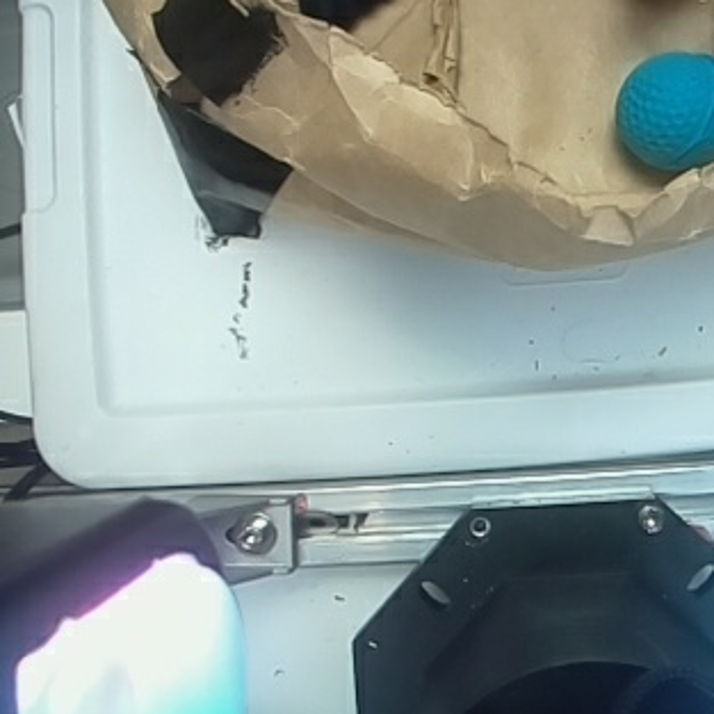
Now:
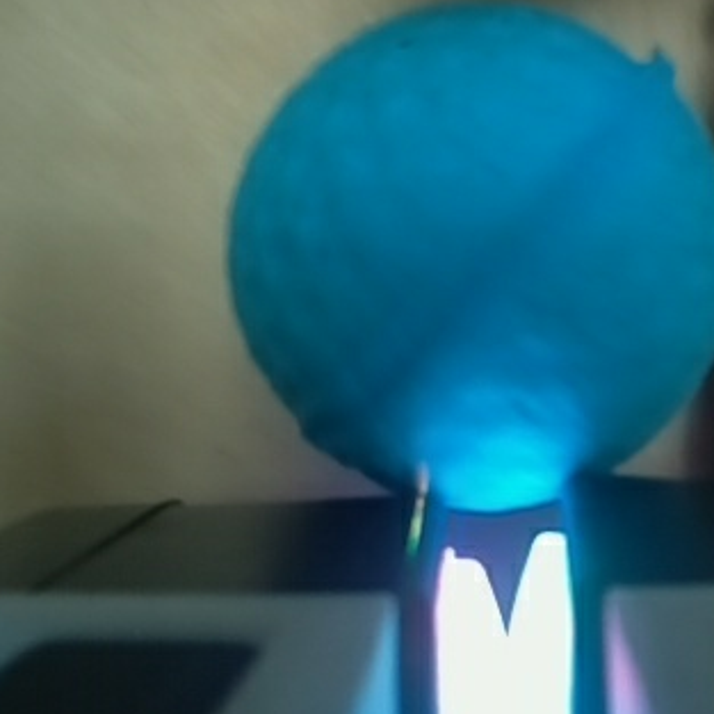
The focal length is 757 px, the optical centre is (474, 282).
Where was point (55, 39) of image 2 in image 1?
[537, 32]
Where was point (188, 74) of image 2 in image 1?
[572, 39]
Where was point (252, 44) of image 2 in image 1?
[589, 31]
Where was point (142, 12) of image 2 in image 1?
[559, 24]
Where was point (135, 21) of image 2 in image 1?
[558, 26]
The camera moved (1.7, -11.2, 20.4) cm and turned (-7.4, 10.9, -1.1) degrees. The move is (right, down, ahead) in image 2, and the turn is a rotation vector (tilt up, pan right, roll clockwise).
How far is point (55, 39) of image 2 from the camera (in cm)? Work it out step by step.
In image 1: (537, 32)
Lens distortion: too large to triangulate
Estimated depth ~ 8.0 cm
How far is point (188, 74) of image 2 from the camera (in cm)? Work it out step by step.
In image 1: (572, 39)
Lens distortion: small
Corrected for the turn = (572, 39) rotated by (7.4, -10.9, 1.1) degrees = (434, -71)
Parallax in x = 434 - 188 = 246 px
Pixels from centre = 434 - 474 = -40 px
Depth = (focal length * move right - pixels from centre * move ahead) / parallax = (757 * 1.7 - (-40) * 20.4) / 246 = (1286.9 - (-816)) / 246 = 2102.9 / 246 = 8.5 cm
